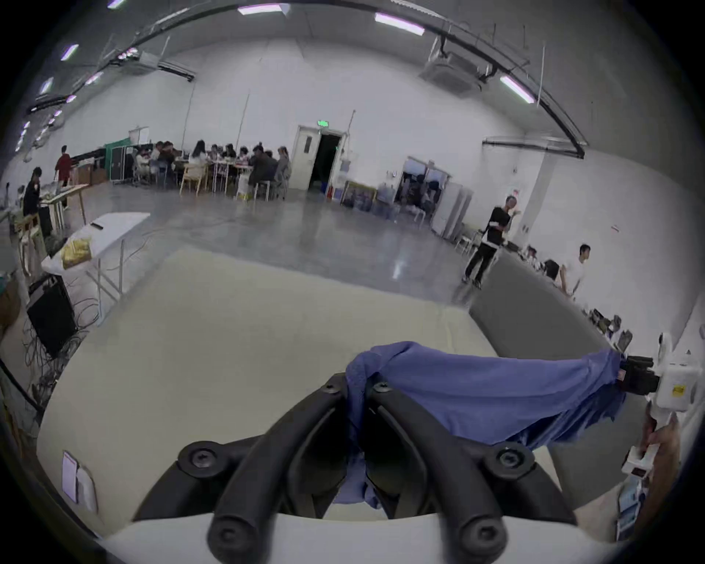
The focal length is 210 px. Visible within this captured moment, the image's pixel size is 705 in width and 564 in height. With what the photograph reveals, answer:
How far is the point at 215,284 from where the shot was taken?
86.2 cm

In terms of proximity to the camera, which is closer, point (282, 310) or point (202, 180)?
point (282, 310)

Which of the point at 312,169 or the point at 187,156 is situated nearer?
the point at 187,156

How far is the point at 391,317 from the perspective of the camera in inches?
41.58

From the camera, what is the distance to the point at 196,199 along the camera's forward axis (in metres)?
3.261

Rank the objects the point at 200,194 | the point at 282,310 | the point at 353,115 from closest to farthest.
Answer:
the point at 282,310 → the point at 200,194 → the point at 353,115

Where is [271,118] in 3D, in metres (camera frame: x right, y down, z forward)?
(-2.486, -5.019, 4.791)

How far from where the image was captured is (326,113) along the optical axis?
4875 millimetres

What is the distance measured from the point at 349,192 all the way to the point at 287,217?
2.884 m

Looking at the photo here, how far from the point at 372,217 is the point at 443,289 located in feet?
11.204

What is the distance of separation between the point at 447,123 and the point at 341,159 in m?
3.731

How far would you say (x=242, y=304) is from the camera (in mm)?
820

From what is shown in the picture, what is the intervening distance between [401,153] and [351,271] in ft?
17.074

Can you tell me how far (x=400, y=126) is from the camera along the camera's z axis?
5.140 m

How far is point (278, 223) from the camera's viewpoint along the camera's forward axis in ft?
10.573

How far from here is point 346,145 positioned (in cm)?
542.8

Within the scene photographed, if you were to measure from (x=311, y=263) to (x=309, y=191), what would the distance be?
4.956 metres

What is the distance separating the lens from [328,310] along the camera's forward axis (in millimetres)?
967

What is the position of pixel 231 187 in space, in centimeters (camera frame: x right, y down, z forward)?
(-321.5, -251.8, 457.7)

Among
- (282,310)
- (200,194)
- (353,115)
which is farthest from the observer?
(353,115)

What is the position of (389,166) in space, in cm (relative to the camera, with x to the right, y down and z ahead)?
(114.2, -363.3, 583.0)

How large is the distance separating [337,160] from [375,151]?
1185mm
